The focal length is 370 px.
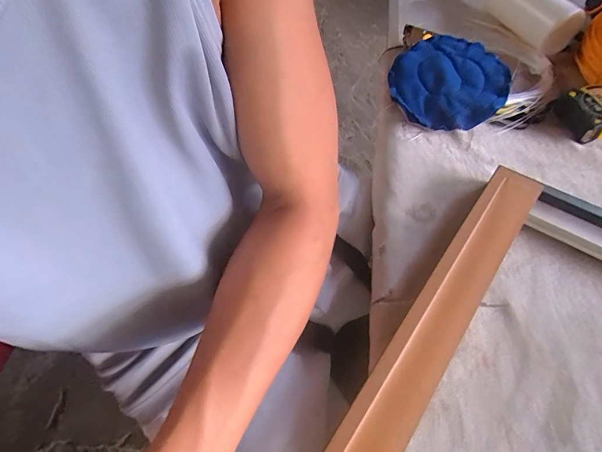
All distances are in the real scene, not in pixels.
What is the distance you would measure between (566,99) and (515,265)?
0.846 ft

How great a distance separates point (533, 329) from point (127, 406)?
374 mm

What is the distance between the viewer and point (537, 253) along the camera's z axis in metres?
0.360

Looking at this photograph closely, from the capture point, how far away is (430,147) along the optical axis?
1.494 ft

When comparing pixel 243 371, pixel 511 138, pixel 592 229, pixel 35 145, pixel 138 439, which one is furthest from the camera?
pixel 138 439

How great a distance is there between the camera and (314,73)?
24.7cm

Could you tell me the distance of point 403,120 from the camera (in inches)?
18.93

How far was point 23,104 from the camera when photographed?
174 mm

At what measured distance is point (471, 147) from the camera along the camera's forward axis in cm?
45.0

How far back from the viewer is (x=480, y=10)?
60.3cm

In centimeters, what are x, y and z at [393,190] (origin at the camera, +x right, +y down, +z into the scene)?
(10.8, -4.1, 42.2)

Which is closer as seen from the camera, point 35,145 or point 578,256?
point 35,145

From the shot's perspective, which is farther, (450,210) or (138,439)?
(138,439)

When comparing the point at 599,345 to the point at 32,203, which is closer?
the point at 32,203

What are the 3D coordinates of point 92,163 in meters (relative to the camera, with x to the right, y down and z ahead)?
(-0.105, -0.032, 0.202)

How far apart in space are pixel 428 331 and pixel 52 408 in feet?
3.689

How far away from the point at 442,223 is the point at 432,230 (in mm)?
14

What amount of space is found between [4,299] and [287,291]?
0.162 meters

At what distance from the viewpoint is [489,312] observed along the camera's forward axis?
1.094 feet

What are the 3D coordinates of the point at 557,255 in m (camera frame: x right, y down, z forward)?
(0.264, 0.030, 0.358)

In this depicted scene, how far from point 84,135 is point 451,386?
12.29 inches

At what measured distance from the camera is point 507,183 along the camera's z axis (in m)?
0.378

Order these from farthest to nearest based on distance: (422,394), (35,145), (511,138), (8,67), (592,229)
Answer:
(511,138), (592,229), (422,394), (35,145), (8,67)
